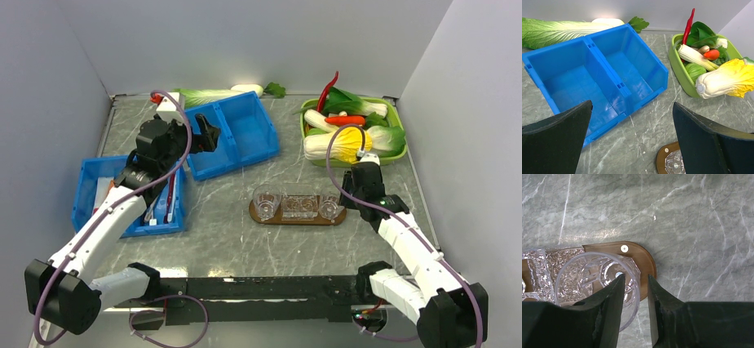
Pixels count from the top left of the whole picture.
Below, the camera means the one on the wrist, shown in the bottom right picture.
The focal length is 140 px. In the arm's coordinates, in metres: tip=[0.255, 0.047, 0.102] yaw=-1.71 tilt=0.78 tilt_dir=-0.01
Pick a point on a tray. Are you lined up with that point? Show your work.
Tray: at (643, 259)
Spot straight below the gripper: (643, 267)
Offset right in the picture ≈ 0.000 m
Offset up in the picture ≈ 0.012 m
Picture right, in the arm's axes = (cos(yaw), sin(yaw)) = (cos(-1.71), sin(-1.71)) = (-0.139, -0.990)
Picture up, in the arm's axes = (-sin(yaw), cos(yaw)) = (0.990, -0.139)
Move = offset right × picture right + offset up × picture up = 0.000 × (-0.139, -0.990) + 0.012 × (0.990, -0.139) = (0.012, -0.002) m
New position = tip + move = (0.255, 0.047) + (0.012, -0.002) = (0.267, 0.045) m
Distance to move = √(0.012² + (-0.002)²) = 0.012 m
Lined up (within 0.02 m)? 0.012 < 0.02, so yes
